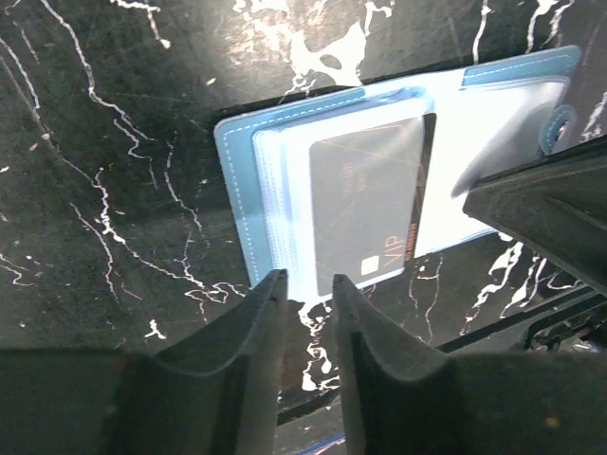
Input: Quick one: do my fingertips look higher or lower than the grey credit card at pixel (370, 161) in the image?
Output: In the image, the fingertips appear lower than the grey credit card at pixel (370, 161).
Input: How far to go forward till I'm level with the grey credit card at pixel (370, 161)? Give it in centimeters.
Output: Roughly 5 centimeters ahead of the tips.
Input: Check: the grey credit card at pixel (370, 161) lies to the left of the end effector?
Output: no
